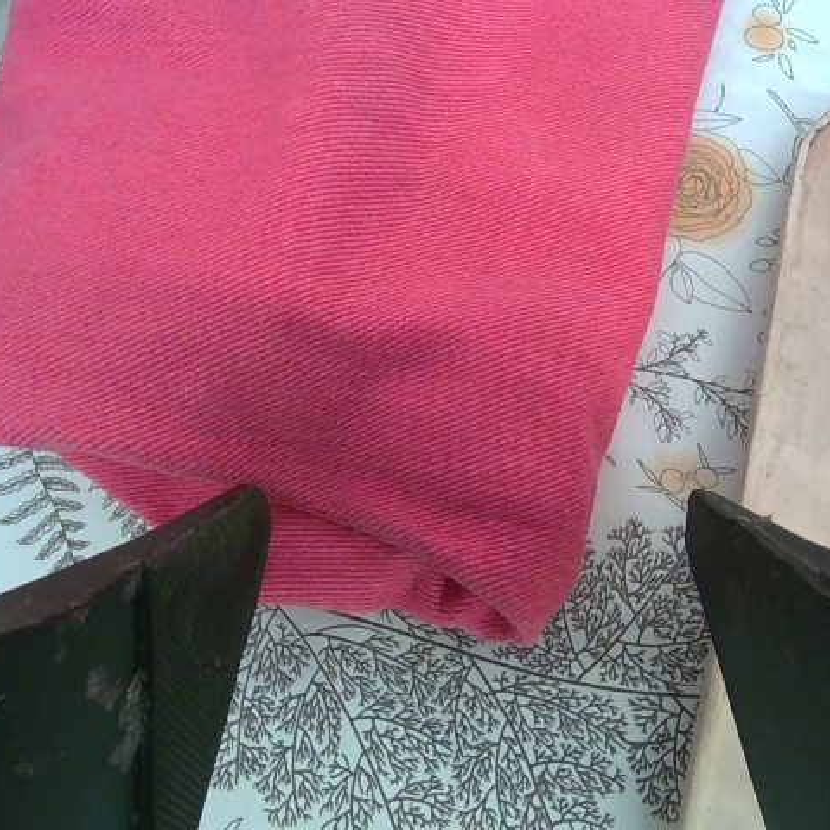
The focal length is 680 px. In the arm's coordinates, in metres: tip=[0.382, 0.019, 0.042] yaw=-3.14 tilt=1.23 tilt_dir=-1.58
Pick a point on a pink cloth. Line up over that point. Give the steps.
Pink cloth: at (324, 251)
Going straight down, the gripper lands at: (474, 501)
Offset right in the picture ≈ -0.032 m
Offset up in the picture ≈ 0.047 m
Picture right, in the arm's axes = (cos(yaw), sin(yaw)) = (cos(-3.14), sin(-3.14)) = (-1.000, -0.002)
Picture up, in the arm's axes = (-sin(yaw), cos(yaw)) = (0.002, -1.000)
Move = offset right × picture right + offset up × picture up = -0.032 × (-1.000, -0.002) + 0.047 × (0.002, -1.000) = (0.032, -0.047) m
Goal = tip + move = (0.382, 0.019) + (0.032, -0.047) = (0.414, -0.028) m
Length of the move = √(0.032² + (-0.047)²) = 0.057 m
Lined up before the move (within 0.02 m)? 0.057 ≥ 0.02, so no
